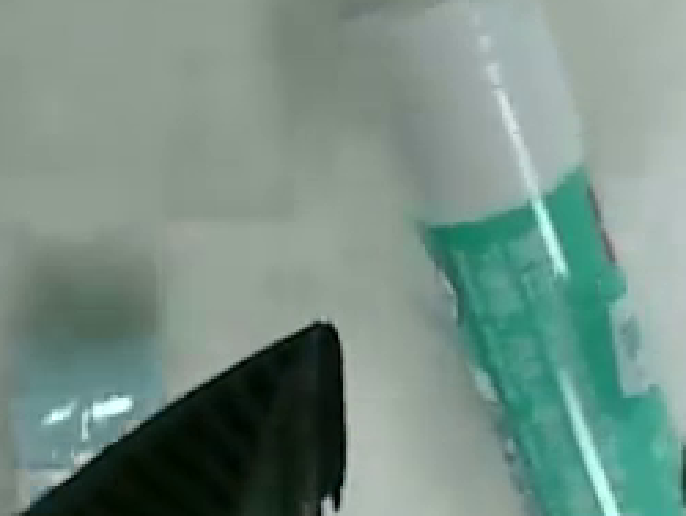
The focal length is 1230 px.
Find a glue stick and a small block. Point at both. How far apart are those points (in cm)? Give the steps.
Glue stick: at (506, 209), depth ≈ 12.8 cm
Small block: at (86, 404), depth ≈ 12.7 cm
Offset in the image plane ≈ 4.8 cm
Depth offset = 12.8 - 12.7 = 0.1 cm
Total distance = √(offset in the image plane² + depth offset²) = √(4.8² + 0.1²) = 4.8 cm
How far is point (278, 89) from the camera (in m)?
0.139
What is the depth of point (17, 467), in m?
0.140
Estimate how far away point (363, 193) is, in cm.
14.3
